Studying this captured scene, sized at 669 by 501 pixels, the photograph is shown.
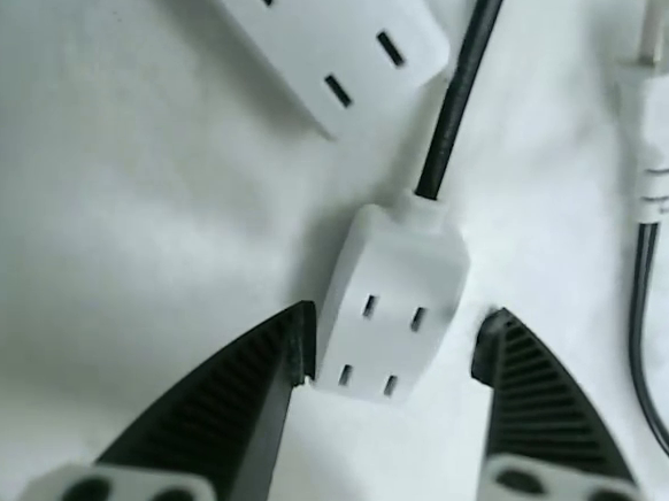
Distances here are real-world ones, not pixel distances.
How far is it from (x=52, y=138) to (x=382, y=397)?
109 mm

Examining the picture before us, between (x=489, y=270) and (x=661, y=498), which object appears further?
(x=661, y=498)

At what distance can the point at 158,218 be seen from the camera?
140mm

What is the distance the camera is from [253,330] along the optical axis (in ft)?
0.393

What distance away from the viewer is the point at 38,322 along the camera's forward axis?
0.158 m

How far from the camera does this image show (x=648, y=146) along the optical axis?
12.0 centimetres

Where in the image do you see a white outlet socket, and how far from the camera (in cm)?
(392,306), 13.0 cm

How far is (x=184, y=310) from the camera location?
0.155 metres

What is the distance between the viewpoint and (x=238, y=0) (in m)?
0.097

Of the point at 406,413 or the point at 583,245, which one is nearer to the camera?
the point at 583,245

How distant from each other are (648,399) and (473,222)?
0.264 ft

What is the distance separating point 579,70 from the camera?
11.9cm

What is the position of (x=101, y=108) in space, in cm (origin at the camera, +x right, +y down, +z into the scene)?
(-5.6, -3.4, 12.6)

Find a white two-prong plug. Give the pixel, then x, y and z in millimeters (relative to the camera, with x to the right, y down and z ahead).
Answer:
[659,82], at (68, -35, 110)

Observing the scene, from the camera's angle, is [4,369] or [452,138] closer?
[452,138]

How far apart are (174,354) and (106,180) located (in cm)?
5.8

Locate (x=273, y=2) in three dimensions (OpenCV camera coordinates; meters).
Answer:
(-0.011, -0.045, 0.096)

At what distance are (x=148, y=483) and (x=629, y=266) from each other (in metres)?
0.129

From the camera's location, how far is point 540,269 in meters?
0.144
